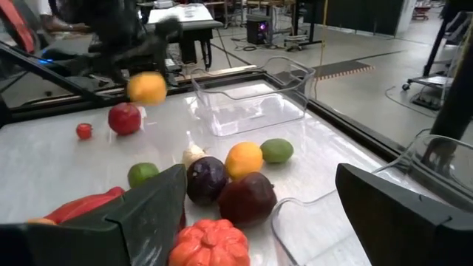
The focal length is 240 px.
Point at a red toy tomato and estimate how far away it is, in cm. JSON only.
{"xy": [123, 114], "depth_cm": 50.6}
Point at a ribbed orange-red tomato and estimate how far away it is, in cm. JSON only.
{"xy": [211, 243], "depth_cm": 22.8}
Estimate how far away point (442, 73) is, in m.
2.726
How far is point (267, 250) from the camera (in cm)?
28.4
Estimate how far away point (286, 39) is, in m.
4.401
